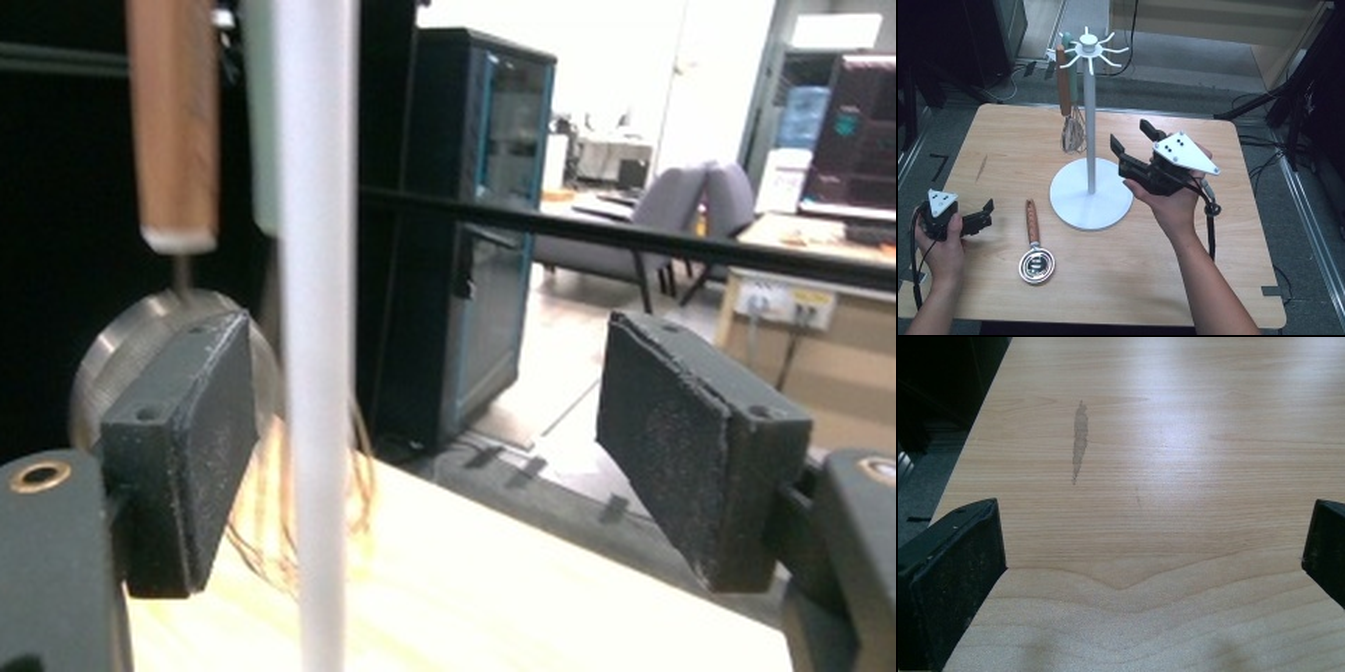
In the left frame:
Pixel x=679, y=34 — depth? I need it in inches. 166.4 in
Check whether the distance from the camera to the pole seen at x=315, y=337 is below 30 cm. yes
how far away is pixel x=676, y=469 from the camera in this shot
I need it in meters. 0.087 m
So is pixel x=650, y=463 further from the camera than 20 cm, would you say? no
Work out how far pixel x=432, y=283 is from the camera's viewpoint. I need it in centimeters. 156.0 cm
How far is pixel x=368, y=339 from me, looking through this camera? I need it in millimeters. 1529 mm
